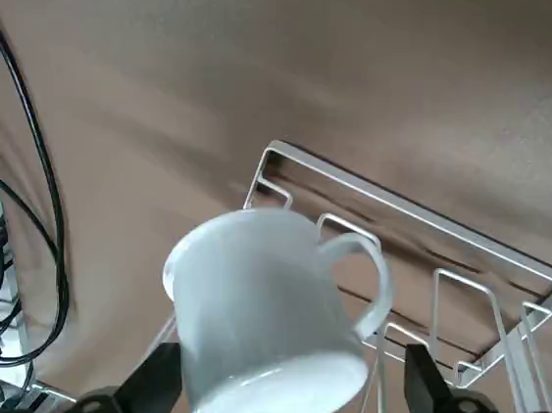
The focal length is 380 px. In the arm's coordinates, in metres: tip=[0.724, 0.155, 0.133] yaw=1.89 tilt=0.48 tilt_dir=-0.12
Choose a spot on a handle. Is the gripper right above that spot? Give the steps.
Handle: pixel (383, 287)
Spot straight below the gripper: (295, 349)
Error right in the picture ~ 0.032 m
Error up in the picture ~ 0.011 m
Picture right, in the arm's axes = (cos(yaw), sin(yaw)) = (cos(1.89), sin(1.89)) = (-0.314, 0.949)
Picture up, in the arm's axes = (-sin(yaw), cos(yaw)) = (-0.949, -0.314)
Move = error right * picture right + error up * picture up = 0.032 * (-0.314, 0.949) + 0.011 * (-0.949, -0.314) = (-0.020, 0.027) m
Goal = tip + move = (0.724, 0.155) + (-0.020, 0.027) = (0.704, 0.182) m
Distance to move = sqrt((-0.020)**2 + 0.027**2) = 0.034 m
Lined up (within 0.02 m)? 0.034 >= 0.02, so no
